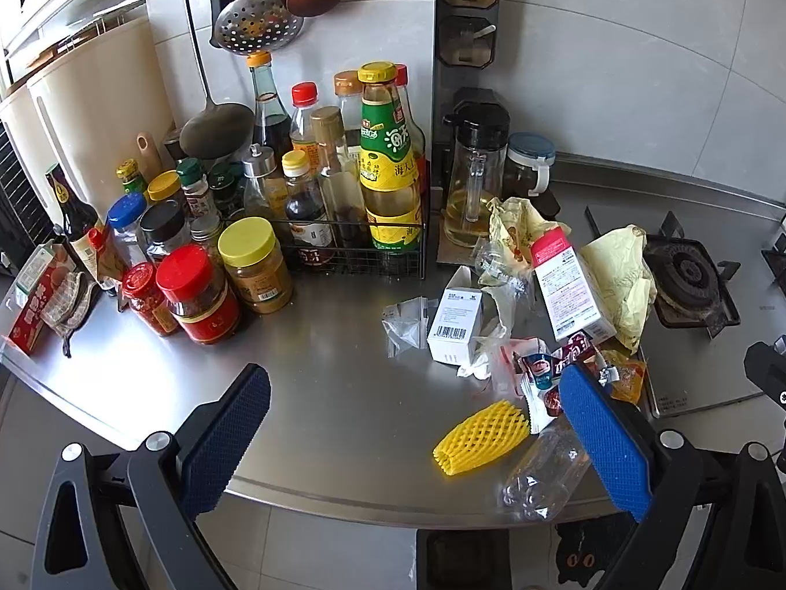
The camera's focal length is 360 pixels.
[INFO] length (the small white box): 8.8 centimeters
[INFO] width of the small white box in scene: 5.0 centimeters
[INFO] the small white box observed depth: 37.0 centimeters
